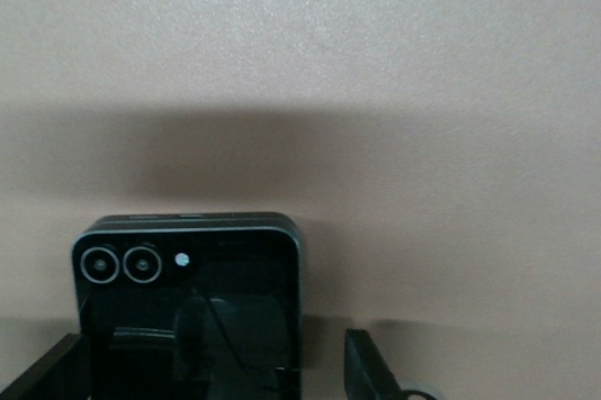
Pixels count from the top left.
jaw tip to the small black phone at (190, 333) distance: 3.0 cm
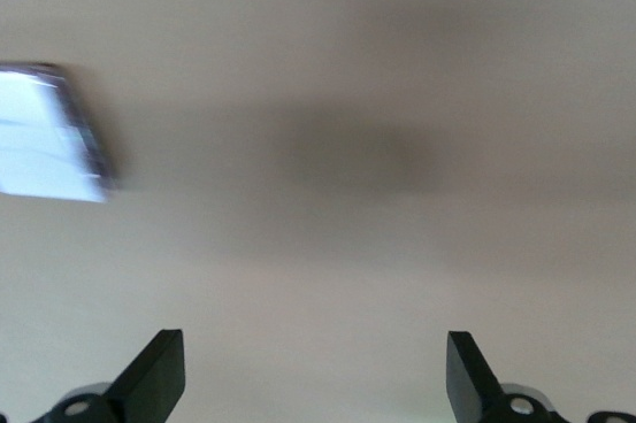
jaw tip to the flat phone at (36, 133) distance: 20.4 cm
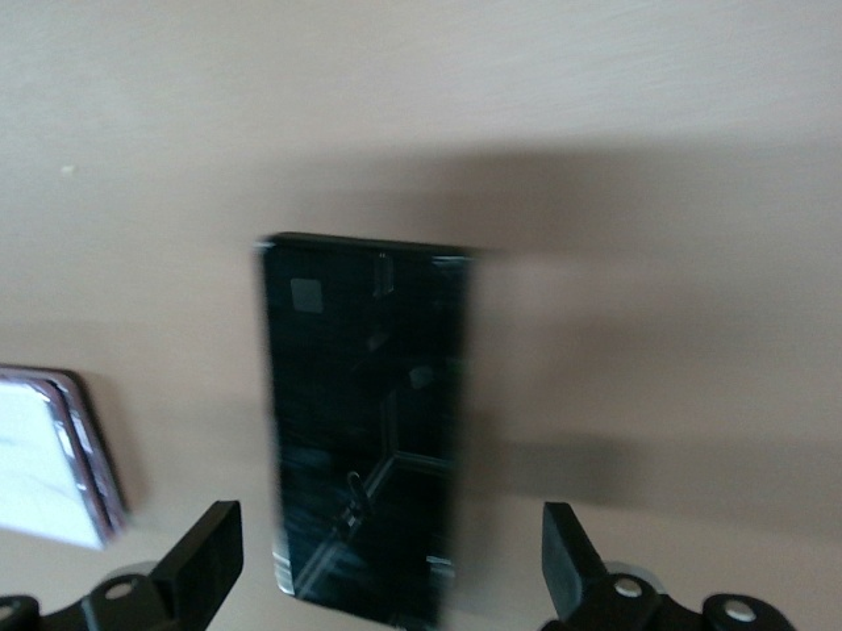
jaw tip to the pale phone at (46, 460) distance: 17.2 cm
